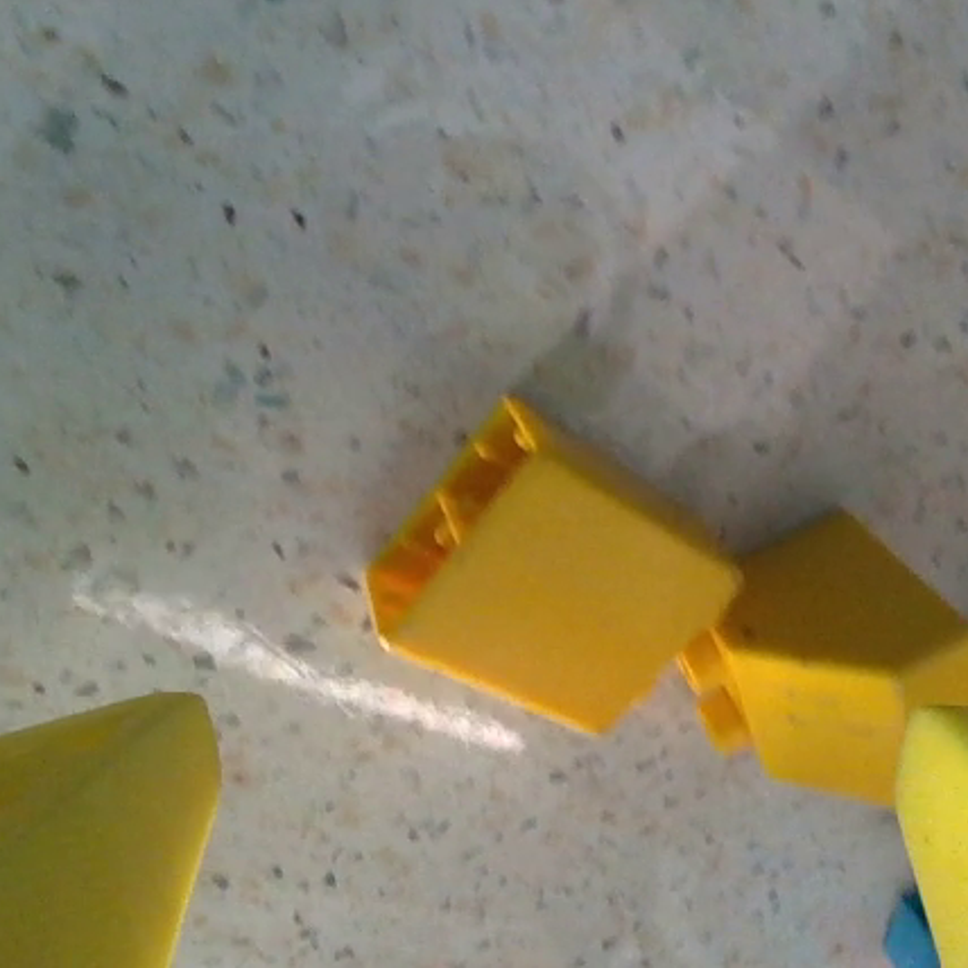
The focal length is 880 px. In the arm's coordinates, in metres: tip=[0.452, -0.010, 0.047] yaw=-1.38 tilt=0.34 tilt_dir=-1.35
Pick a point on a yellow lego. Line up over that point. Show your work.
Yellow lego: at (837, 641)
Going straight down, the gripper lands at: (505, 636)
Gap right in the picture ≈ 0.044 m
Gap up in the picture ≈ -0.008 m
Picture right, in the arm's axes = (cos(yaw), sin(yaw)) = (cos(-1.38), sin(-1.38)) = (0.190, -0.982)
Picture up, in the arm's axes = (-sin(yaw), cos(yaw)) = (0.982, 0.190)
Move = gap right × picture right + gap up × picture up = 0.044 × (0.190, -0.982) + (-0.008) × (0.982, 0.190) = (0.001, -0.045) m
Goal = tip + move = (0.452, -0.010) + (0.001, -0.045) = (0.453, -0.055) m
Length of the move = √(0.001² + (-0.045)²) = 0.045 m
Lined up before moving (within 0.02 m)? 0.045 ≥ 0.02, so no
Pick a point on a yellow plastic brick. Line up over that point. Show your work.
Yellow plastic brick: at (546, 582)
Going straight down, the gripper lands at: (505, 636)
Gap right in the picture ≈ 0.005 m
Gap up in the picture ≈ 0.007 m
Picture right, in the arm's axes = (cos(yaw), sin(yaw)) = (cos(-1.38), sin(-1.38)) = (0.190, -0.982)
Picture up, in the arm's axes = (-sin(yaw), cos(yaw)) = (0.982, 0.190)
Move = gap right × picture right + gap up × picture up = 0.005 × (0.190, -0.982) + 0.007 × (0.982, 0.190) = (0.008, -0.004) m
Goal = tip + move = (0.452, -0.010) + (0.008, -0.004) = (0.460, -0.014) m
Length of the move = √(0.008² + (-0.004)²) = 0.009 m
Lined up before moving (within 0.02 m)? 0.009 < 0.02, so yes
